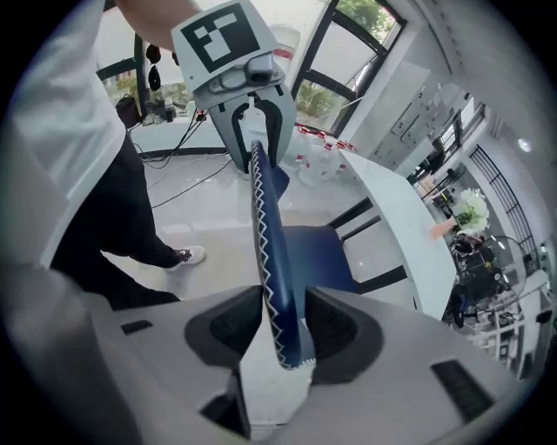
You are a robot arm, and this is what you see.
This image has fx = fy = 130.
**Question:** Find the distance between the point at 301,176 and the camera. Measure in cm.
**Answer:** 148.9 centimetres.

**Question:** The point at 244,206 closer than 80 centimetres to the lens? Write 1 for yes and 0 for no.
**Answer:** 0

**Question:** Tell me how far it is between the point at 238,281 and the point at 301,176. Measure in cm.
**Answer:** I'd say 125.3 centimetres.

